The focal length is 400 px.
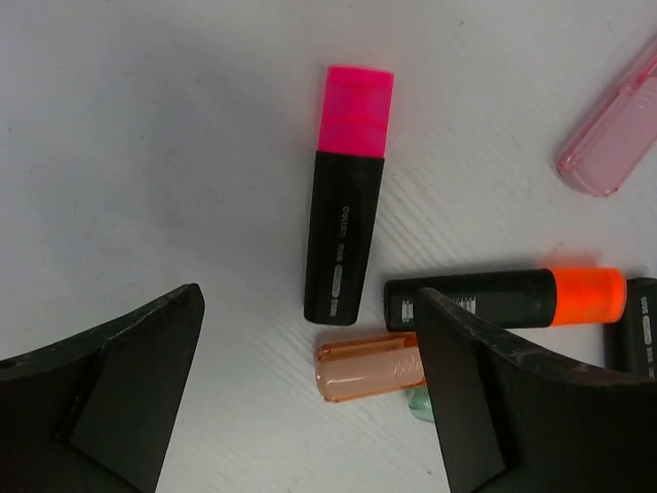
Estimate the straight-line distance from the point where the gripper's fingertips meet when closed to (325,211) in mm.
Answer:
35

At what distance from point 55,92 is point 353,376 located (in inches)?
6.65

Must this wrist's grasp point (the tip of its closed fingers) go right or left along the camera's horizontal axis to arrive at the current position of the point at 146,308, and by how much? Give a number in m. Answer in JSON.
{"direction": "left", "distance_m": 0.045}

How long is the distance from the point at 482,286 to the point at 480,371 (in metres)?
0.095

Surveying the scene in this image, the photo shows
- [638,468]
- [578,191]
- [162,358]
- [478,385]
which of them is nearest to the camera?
[638,468]

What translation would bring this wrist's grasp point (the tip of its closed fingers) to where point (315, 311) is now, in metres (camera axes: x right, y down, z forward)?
(0.003, 0.010, 0.025)

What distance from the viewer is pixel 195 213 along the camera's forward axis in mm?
171

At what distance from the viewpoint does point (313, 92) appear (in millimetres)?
162

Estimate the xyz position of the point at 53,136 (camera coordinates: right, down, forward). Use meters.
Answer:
(-0.107, -0.046, 0.160)

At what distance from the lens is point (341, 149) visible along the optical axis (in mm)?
154

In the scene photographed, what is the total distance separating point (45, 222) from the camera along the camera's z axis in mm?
168

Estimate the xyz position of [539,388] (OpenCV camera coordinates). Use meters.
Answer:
(0.035, 0.022, 0.063)

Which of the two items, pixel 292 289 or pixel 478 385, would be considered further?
pixel 292 289

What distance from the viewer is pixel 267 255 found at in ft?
0.581

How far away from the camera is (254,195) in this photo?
0.171 m

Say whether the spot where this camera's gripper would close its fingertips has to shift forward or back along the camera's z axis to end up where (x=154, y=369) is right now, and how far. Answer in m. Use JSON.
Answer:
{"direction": "back", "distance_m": 0.040}

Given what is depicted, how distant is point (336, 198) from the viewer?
159 millimetres

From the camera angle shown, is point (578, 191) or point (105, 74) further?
point (578, 191)

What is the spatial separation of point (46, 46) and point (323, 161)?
0.115 m

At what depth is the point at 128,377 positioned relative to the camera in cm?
9.5

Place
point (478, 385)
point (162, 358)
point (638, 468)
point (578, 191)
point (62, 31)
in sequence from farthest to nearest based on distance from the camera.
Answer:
point (578, 191)
point (62, 31)
point (162, 358)
point (478, 385)
point (638, 468)

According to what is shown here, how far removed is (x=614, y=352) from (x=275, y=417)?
0.552ft

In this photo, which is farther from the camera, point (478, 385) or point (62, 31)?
point (62, 31)

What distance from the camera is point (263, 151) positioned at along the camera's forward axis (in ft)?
0.547

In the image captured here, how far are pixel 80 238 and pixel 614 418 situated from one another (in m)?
0.186

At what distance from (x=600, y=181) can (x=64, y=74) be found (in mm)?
221

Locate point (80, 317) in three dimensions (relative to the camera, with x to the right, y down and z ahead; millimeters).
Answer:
(-108, 30, 179)
